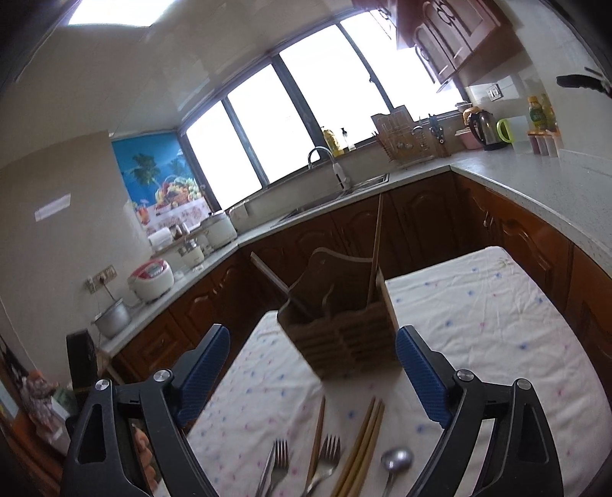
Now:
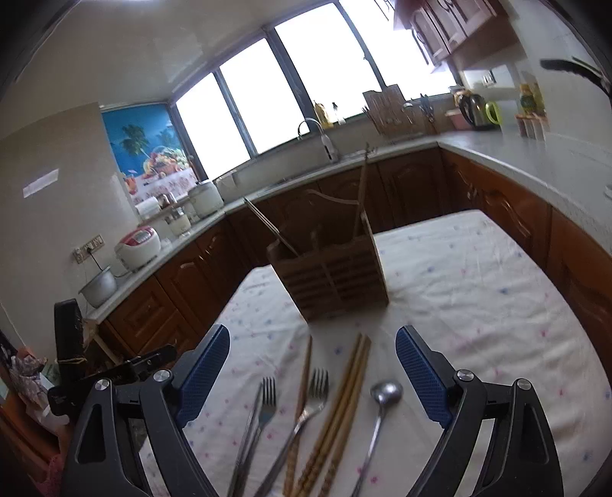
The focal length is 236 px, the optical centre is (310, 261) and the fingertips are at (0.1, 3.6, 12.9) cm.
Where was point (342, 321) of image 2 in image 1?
[356, 382]
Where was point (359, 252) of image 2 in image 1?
[373, 318]
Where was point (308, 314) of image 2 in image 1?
[321, 373]
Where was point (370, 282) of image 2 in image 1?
[385, 345]
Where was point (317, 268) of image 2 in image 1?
[329, 333]
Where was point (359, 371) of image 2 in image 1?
[371, 437]
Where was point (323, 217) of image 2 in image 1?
[336, 278]
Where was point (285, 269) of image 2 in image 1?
[297, 334]
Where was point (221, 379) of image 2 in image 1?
[233, 433]
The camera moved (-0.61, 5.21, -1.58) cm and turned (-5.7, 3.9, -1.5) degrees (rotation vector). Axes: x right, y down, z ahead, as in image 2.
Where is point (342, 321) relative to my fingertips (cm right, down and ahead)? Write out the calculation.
Same point in image 1: (356, 382)
Lens distortion: too large to triangulate
Estimated depth ≈ 32.2 cm
Right of the camera ≈ 4.4 cm
Down from the camera ≈ 8.4 cm
Offset = (right, down, depth) - fingertips = (4.4, 8.4, 32.2) - (0.1, 3.6, 12.9) = (4.3, 4.8, 19.3) cm
Would the fingertips close on that exact spot? no
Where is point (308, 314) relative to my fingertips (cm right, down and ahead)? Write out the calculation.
Same point in image 1: (321, 373)
Lens distortion: too large to triangulate
Estimated depth ≈ 34.7 cm
Right of the camera ≈ -0.4 cm
Down from the camera ≈ 7.9 cm
Offset = (right, down, depth) - fingertips = (-0.4, 7.9, 34.7) - (0.1, 3.6, 12.9) = (-0.5, 4.3, 21.8) cm
Would the fingertips close on that exact spot? no
